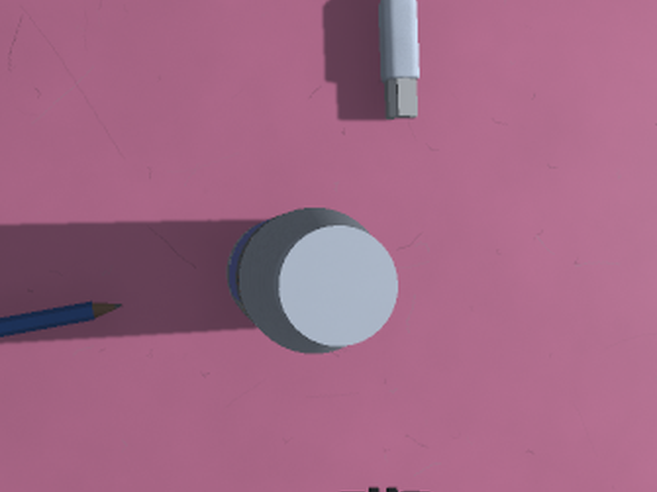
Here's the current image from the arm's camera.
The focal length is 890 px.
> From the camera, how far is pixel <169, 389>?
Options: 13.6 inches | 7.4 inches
13.6 inches
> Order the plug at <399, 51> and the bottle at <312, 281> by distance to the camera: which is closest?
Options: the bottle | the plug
the bottle
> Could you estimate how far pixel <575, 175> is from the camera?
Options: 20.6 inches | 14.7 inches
14.7 inches
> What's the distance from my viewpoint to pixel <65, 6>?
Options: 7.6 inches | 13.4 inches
13.4 inches
